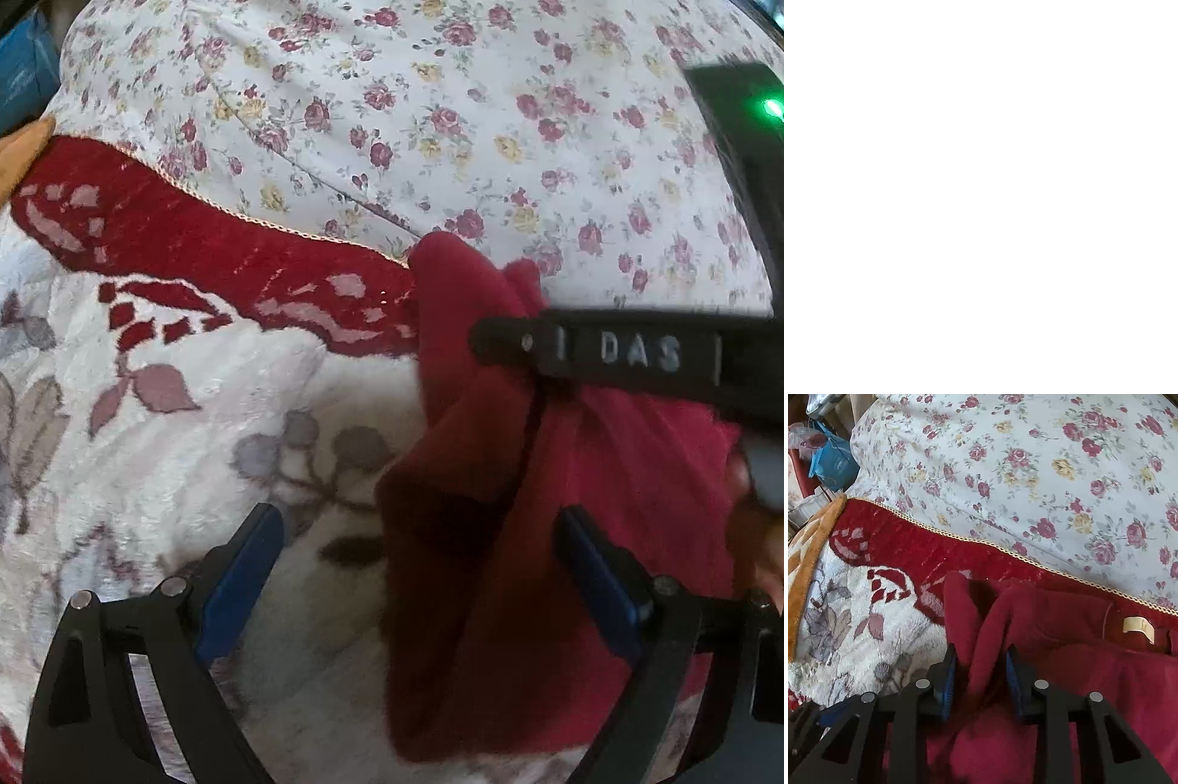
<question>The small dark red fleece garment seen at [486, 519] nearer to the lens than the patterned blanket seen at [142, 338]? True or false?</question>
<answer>true</answer>
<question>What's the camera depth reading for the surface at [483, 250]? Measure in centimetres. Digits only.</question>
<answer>29.8</answer>
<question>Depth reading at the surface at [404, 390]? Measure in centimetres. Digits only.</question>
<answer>20.2</answer>
